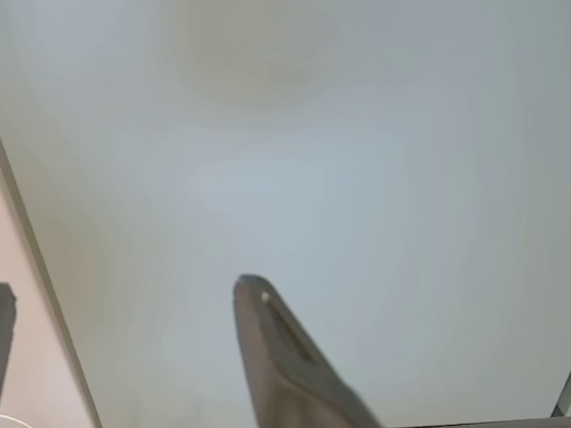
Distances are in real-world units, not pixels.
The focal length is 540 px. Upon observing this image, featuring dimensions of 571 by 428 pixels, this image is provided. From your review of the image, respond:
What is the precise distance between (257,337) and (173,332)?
0.357 meters

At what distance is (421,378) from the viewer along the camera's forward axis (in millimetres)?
503

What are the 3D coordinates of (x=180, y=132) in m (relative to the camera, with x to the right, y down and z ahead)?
(-0.064, -0.051, 0.330)

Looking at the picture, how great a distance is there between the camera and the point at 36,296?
385 mm

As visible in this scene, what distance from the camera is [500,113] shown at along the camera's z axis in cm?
36.5

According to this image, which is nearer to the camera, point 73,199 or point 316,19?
point 316,19

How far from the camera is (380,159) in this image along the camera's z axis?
0.368m

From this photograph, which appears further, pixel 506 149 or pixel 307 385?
pixel 506 149

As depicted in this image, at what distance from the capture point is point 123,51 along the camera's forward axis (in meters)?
0.294

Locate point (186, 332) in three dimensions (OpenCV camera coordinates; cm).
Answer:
(-7.9, 9.8, 43.0)

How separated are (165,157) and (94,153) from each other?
0.151 ft

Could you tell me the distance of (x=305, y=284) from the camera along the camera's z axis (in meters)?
0.419

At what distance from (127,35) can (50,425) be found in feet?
1.278

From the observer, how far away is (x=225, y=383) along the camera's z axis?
18.58 inches

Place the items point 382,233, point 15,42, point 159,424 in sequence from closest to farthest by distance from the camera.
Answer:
point 15,42, point 382,233, point 159,424

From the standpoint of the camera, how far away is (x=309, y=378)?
0.268 feet

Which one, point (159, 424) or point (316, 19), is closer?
point (316, 19)

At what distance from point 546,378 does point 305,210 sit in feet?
0.951

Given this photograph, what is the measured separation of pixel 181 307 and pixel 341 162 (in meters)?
0.163

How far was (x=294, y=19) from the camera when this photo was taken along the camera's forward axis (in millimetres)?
306

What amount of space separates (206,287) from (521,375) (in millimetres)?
289

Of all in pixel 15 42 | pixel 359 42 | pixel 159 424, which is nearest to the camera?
pixel 15 42

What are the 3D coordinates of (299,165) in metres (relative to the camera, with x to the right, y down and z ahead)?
(0.008, -0.031, 0.360)
